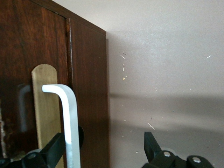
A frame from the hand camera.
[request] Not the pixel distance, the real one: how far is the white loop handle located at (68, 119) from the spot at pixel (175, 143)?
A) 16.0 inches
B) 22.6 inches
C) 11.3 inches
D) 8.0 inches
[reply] D) 8.0 inches
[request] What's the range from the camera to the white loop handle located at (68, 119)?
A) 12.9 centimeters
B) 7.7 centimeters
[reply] A) 12.9 centimeters
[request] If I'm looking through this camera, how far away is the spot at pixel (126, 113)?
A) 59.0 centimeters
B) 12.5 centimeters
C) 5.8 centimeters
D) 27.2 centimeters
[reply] D) 27.2 centimeters
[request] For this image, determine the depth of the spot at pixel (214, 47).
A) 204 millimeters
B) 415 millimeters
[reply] A) 204 millimeters
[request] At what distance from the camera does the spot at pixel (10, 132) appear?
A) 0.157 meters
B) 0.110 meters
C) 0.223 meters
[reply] B) 0.110 meters
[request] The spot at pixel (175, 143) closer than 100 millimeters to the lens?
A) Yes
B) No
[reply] B) No
